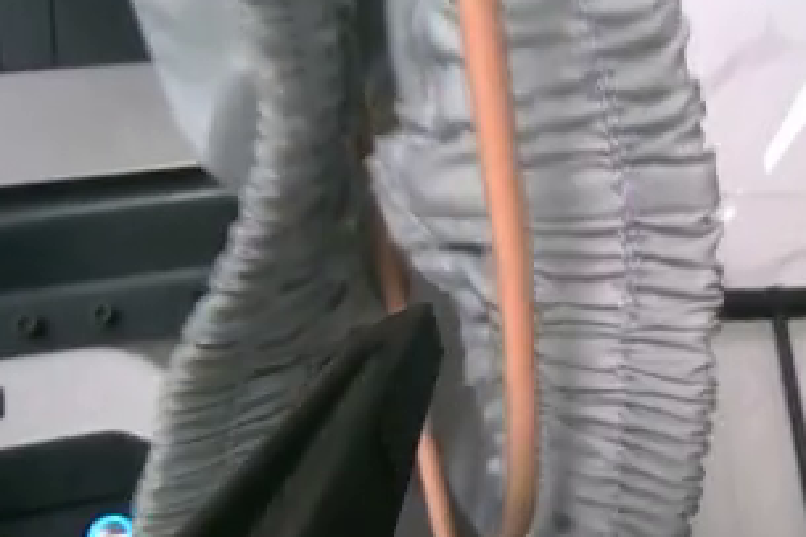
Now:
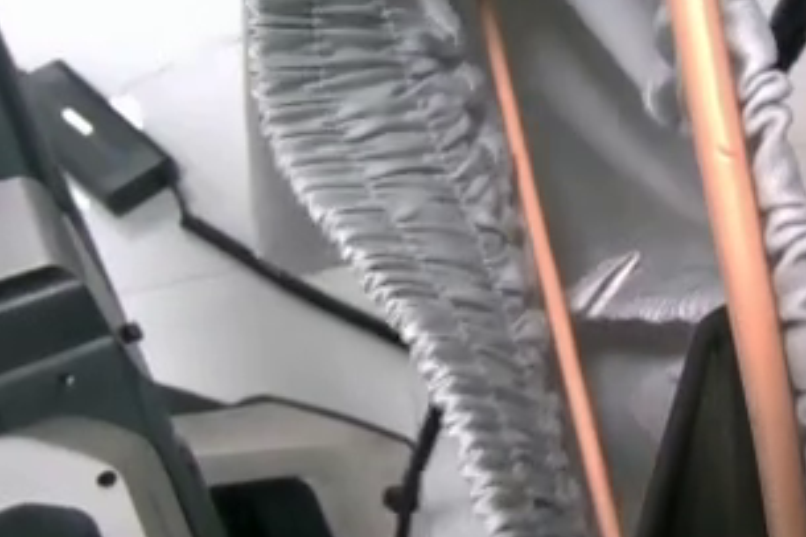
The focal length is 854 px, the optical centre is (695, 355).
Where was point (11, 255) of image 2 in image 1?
[181, 146]
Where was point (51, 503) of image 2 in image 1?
[140, 433]
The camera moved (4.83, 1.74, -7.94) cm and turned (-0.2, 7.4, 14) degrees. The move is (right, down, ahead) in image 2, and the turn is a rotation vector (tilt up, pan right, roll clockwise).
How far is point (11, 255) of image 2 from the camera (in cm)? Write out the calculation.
Same point in image 1: (181, 146)
Lens distortion: too large to triangulate
Estimated depth ≈ 38.6 cm
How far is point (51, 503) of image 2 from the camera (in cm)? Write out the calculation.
Same point in image 1: (140, 433)
Lens distortion: too large to triangulate
Estimated depth ≈ 36.2 cm
